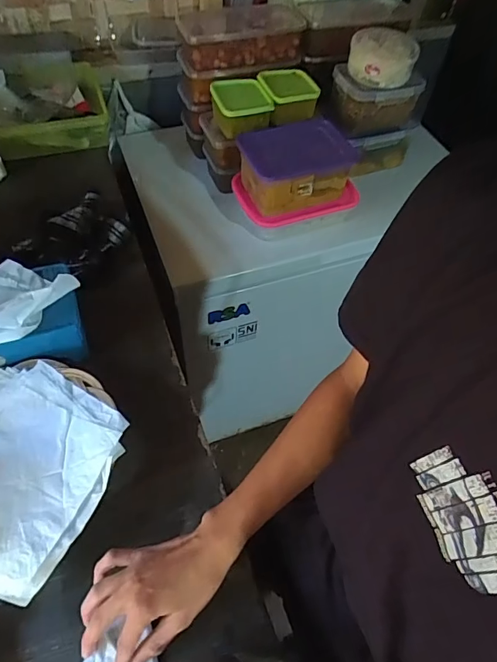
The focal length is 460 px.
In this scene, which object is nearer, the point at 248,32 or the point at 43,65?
the point at 248,32

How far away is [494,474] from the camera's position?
0.27 meters

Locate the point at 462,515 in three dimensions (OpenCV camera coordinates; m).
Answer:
(0.139, 0.120, 0.297)

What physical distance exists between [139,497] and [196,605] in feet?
0.51

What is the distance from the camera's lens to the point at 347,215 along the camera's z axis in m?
1.00

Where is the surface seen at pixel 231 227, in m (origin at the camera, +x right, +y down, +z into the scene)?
(-0.036, -0.221, 0.970)

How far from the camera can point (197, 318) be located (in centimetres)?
97.9

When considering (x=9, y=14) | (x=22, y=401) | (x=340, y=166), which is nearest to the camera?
(x=22, y=401)

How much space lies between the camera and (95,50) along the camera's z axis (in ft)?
3.58

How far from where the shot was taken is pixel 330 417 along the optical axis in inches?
19.24

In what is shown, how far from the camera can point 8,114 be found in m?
0.92

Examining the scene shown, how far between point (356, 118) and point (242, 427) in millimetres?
1023

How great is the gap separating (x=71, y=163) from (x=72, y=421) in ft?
2.07

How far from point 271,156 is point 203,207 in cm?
22.3

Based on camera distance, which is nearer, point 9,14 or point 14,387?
point 14,387

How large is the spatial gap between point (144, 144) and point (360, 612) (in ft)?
3.51

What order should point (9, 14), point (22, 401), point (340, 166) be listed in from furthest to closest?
point (9, 14)
point (340, 166)
point (22, 401)

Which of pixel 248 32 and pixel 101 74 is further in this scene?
pixel 101 74

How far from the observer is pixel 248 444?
1.61 metres

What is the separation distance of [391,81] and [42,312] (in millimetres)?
821

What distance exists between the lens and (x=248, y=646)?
0.48m

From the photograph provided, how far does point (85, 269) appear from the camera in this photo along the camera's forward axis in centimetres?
75.1

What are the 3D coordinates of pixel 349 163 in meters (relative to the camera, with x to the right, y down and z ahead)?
(0.197, -0.329, 0.897)
